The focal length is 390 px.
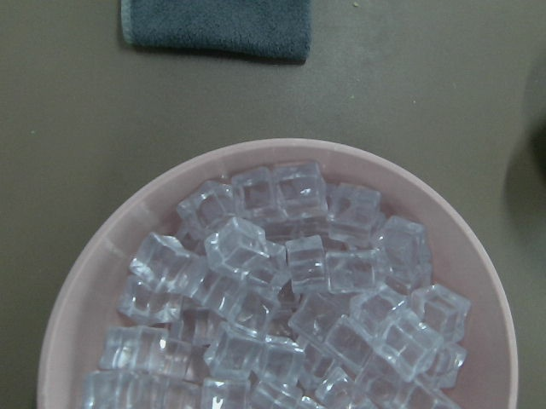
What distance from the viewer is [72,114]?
250mm

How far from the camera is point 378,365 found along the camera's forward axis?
199 millimetres

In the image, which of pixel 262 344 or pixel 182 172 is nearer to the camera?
pixel 182 172

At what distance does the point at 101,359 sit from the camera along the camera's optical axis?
7.33 inches

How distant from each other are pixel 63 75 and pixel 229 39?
108mm

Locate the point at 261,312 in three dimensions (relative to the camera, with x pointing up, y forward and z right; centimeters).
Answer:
(-5.9, 21.2, -0.7)

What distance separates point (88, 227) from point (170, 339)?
0.094m

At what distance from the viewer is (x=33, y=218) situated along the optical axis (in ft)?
0.797

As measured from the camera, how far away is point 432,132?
285mm

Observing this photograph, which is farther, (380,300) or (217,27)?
(217,27)

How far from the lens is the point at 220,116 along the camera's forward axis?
26.4cm

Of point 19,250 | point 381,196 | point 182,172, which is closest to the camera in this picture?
point 182,172

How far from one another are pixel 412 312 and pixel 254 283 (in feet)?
0.266

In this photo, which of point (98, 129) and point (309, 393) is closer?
point (309, 393)

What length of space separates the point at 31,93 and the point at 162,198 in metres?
0.144

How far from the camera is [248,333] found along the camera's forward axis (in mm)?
212

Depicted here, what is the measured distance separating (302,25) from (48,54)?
165 mm

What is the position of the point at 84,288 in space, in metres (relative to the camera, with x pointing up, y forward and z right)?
(-0.035, 0.160, -0.077)

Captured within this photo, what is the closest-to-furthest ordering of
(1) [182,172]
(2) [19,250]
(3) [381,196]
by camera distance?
(1) [182,172] → (3) [381,196] → (2) [19,250]

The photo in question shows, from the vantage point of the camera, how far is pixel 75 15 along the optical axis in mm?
254

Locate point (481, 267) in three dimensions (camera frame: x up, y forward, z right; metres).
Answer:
(-0.030, 0.184, 0.097)

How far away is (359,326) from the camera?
0.200 meters

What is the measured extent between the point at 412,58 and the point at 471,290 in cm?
17.6
